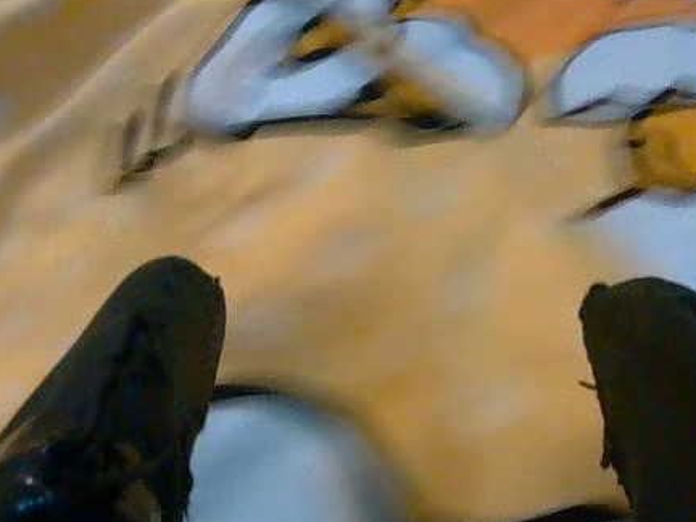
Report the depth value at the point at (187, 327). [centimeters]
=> I'd estimate 8.6 cm.
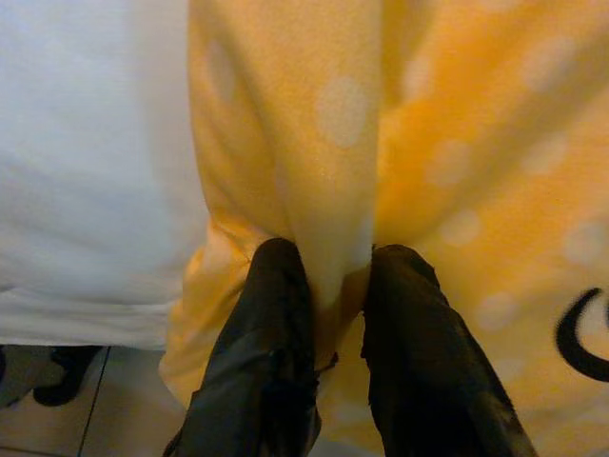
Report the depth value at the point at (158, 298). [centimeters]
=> I'd estimate 13.3 cm.
